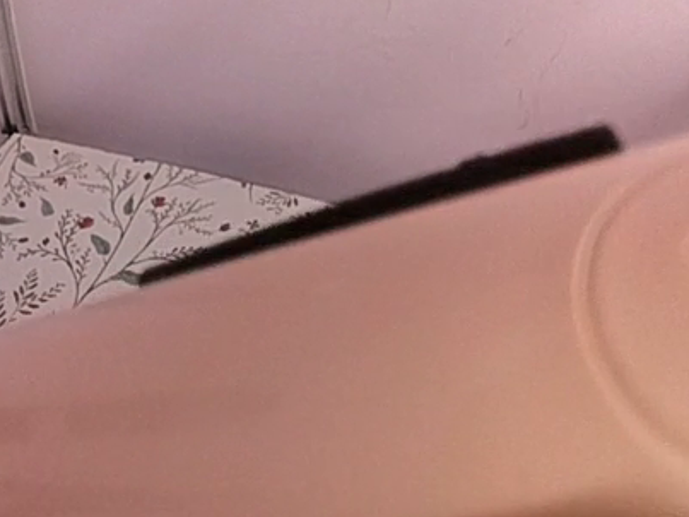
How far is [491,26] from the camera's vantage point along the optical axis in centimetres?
47.6

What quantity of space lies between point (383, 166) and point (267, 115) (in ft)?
0.431

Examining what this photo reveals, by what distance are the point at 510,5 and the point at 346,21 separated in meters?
0.147

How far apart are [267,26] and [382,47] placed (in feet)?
0.358

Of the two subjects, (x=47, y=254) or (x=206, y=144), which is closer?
(x=47, y=254)

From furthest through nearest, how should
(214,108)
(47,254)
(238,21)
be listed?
1. (214,108)
2. (238,21)
3. (47,254)

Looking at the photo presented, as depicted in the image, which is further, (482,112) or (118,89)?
(118,89)

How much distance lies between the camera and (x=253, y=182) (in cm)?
64.8

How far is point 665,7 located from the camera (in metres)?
0.423

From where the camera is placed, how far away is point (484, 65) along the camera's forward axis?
0.503 metres

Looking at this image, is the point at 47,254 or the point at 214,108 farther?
the point at 214,108

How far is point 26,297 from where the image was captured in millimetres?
444

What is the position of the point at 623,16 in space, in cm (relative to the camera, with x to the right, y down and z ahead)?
(24.3, -21.0, 44.0)

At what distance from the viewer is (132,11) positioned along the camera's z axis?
52.5cm

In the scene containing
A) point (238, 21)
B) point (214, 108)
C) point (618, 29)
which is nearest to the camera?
point (618, 29)

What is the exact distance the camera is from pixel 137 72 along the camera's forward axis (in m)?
0.576

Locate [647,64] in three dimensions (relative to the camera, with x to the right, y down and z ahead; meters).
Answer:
(0.275, -0.177, 0.463)

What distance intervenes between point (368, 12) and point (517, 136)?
185mm

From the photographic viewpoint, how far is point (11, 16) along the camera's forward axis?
54.2 centimetres

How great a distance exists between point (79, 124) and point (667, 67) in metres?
0.637

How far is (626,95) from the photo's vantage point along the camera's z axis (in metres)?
0.489

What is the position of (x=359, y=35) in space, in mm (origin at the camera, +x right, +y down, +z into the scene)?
(15, -203, 505)

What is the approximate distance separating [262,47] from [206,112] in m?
0.104
